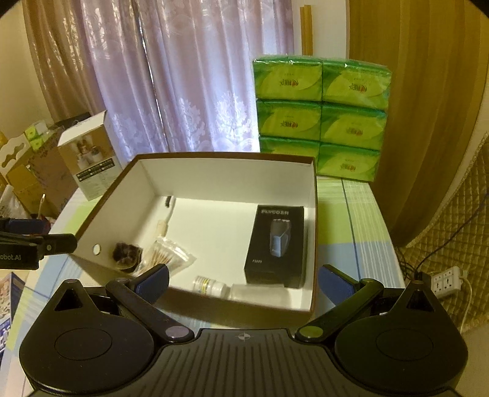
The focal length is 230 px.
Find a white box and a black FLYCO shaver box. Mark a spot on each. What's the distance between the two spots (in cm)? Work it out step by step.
White box: pixel (218, 191), depth ≈ 44.0 cm
Black FLYCO shaver box: pixel (275, 250), depth ≈ 31.7 cm
Gap in the image plane ≈ 13.4 cm
Depth gap = 44.0 - 31.7 = 12.3 cm
Straight-line distance = sqrt(gap in the image plane^2 + depth gap^2) = sqrt(13.4^2 + 12.3^2) = 18.2 cm
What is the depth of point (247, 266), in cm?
30.7
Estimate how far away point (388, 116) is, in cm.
45.3
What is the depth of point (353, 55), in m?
0.36
